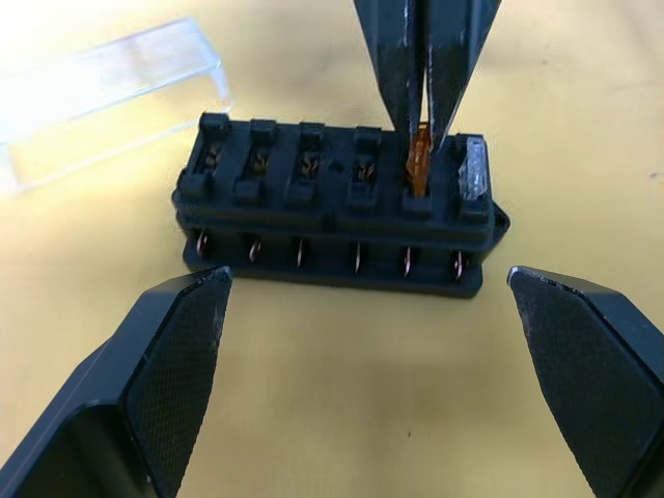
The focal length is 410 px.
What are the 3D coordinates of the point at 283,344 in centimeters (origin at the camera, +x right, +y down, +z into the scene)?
(-1.5, 3.0, 12.1)

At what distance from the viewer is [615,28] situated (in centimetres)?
19.7

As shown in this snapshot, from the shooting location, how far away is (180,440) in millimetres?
71

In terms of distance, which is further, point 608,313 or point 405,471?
point 405,471

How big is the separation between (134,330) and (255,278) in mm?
70

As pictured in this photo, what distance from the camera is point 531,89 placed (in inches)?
6.89

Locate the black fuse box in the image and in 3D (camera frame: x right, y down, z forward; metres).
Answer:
(333, 197), at (0.000, -0.014, 0.118)

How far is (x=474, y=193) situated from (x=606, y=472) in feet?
0.225

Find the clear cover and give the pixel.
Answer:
(104,89)

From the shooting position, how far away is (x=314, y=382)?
0.115 metres

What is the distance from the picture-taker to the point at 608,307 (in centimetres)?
7.1

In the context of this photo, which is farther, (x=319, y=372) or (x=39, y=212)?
(x=39, y=212)

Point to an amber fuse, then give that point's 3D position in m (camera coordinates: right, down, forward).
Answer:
(419, 167), at (0.023, -0.021, 0.111)

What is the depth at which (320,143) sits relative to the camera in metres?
0.126

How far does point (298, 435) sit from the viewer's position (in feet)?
0.351

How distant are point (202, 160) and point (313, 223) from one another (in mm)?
42

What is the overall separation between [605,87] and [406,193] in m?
0.128

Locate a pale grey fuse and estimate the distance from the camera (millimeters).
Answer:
(473, 171), 116 millimeters

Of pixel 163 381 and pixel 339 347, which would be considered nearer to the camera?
pixel 163 381

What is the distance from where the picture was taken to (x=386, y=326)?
0.125 metres

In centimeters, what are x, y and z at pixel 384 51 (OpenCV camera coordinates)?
(1.2, -4.4, 9.2)
